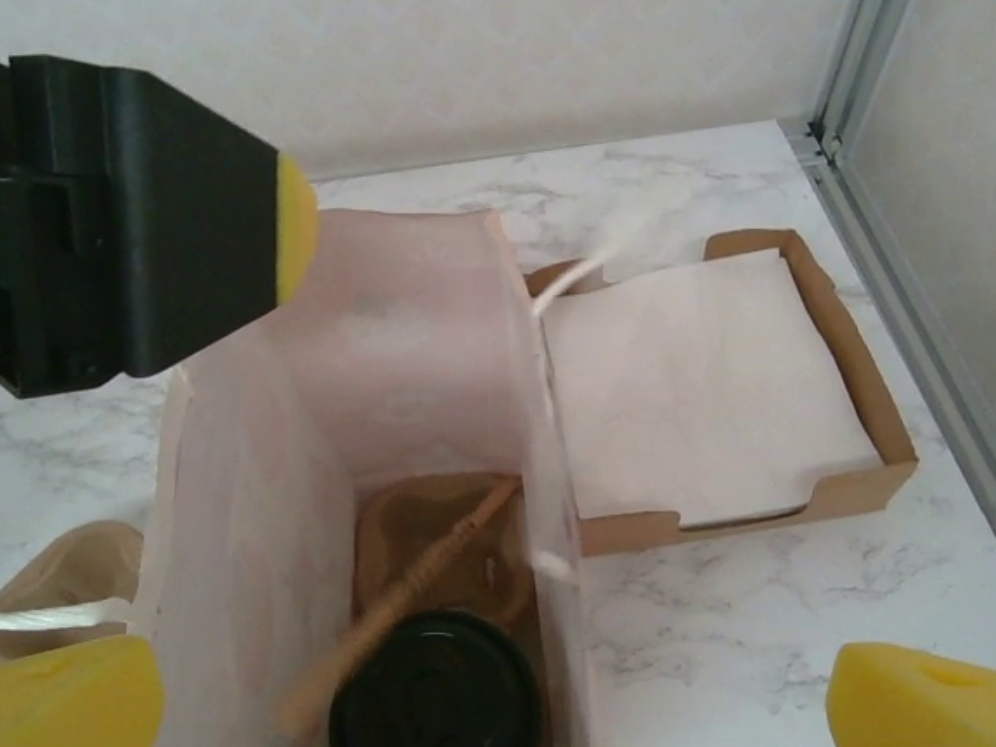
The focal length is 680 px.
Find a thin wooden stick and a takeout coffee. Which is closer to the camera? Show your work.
Thin wooden stick: at (414, 579), depth ≈ 42.4 cm
Takeout coffee: at (437, 718), depth ≈ 27.0 cm
Comparison: 27.0 < 42.4
Answer: takeout coffee
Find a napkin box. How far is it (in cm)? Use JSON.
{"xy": [724, 390], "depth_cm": 46.7}
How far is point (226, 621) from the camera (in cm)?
22.6
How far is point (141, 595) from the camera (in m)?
0.18
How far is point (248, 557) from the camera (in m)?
0.25
